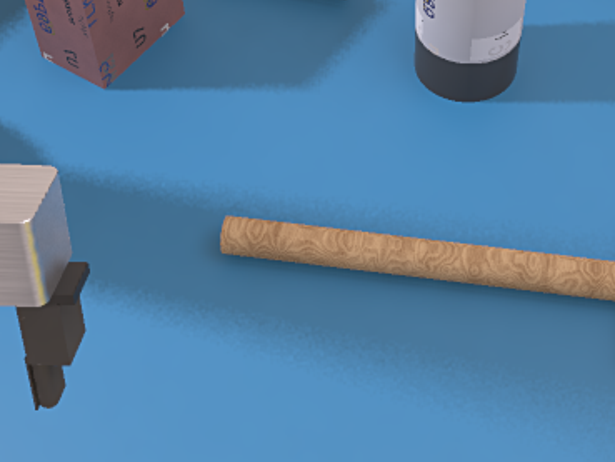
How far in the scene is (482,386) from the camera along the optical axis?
746 millimetres

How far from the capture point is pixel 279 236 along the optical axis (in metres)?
0.789

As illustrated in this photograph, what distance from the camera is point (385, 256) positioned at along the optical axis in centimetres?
77.8

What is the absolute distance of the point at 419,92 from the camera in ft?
2.920

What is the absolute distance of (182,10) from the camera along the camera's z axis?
94.2 centimetres

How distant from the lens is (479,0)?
802 mm

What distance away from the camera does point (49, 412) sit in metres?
0.750

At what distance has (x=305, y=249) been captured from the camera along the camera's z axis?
78.6 cm

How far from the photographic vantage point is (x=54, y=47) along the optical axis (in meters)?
0.904

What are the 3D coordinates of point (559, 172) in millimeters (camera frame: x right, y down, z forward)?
(173, -40, 840)
